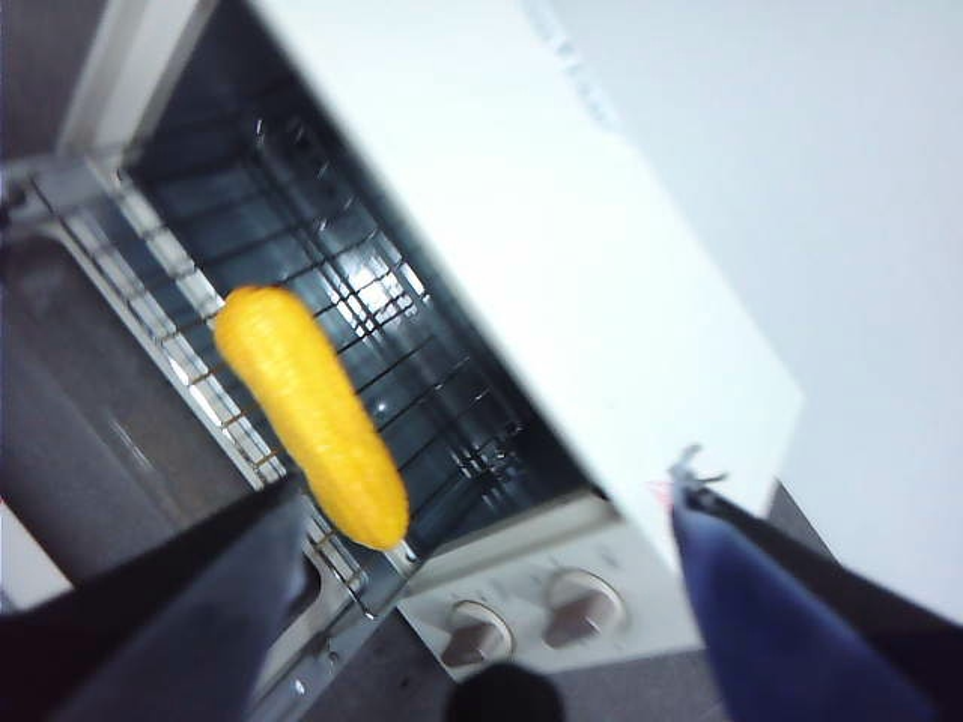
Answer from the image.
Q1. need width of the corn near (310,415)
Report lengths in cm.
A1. Close to 3.9cm.

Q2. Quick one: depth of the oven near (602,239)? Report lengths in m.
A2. Somewhere near 0.333m.

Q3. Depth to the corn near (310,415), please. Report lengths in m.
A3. I'd estimate 0.299m.

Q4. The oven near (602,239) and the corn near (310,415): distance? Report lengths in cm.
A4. About 16.2cm apart.

